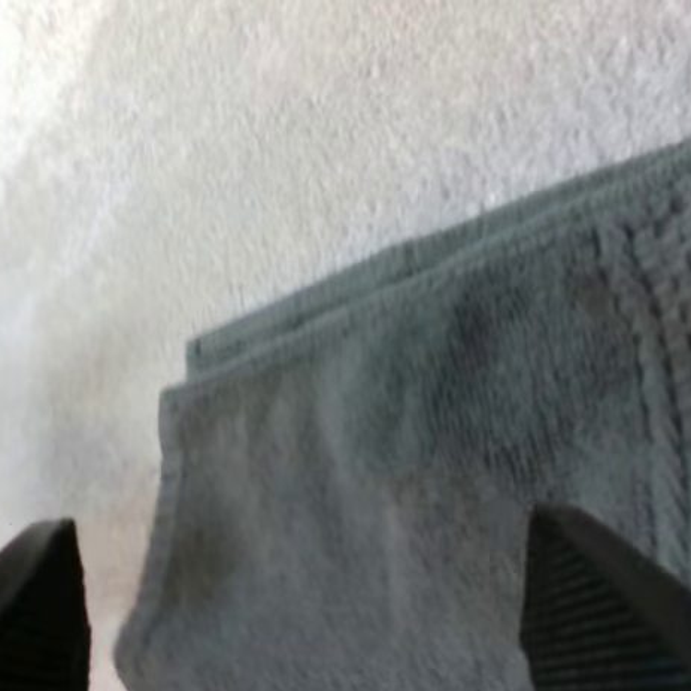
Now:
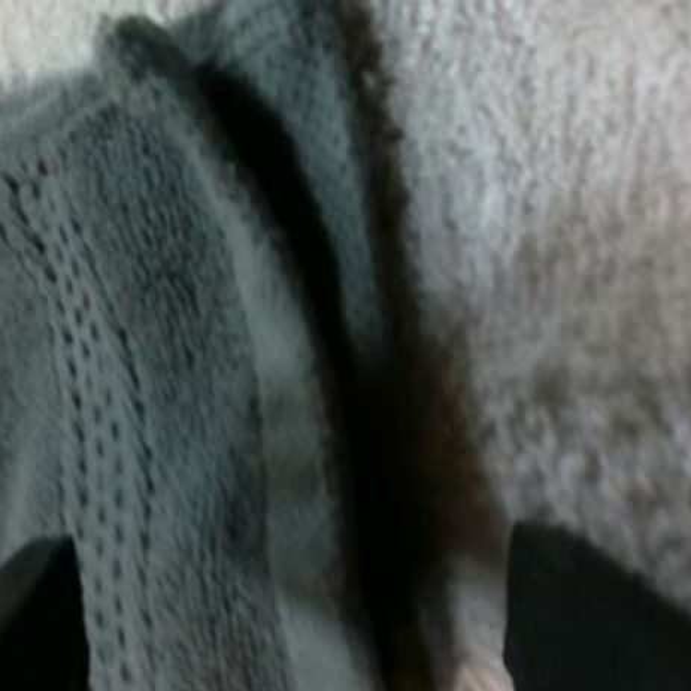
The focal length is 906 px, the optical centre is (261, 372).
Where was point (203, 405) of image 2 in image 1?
out of view
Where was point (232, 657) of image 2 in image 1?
out of view
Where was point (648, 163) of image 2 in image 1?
out of view
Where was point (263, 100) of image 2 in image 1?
out of view
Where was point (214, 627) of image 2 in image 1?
out of view
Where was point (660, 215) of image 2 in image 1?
out of view
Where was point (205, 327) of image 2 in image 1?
out of view
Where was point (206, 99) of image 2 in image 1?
out of view
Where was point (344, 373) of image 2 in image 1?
out of view
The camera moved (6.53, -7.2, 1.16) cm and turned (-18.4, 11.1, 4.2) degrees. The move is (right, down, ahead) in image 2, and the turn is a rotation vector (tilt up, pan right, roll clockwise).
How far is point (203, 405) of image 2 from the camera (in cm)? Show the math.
In image 1: out of view, so can't triangulate
Depth by eye ~ 14.4 cm
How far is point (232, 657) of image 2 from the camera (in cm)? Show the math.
In image 1: out of view, so can't triangulate
Depth by eye ~ 15.0 cm
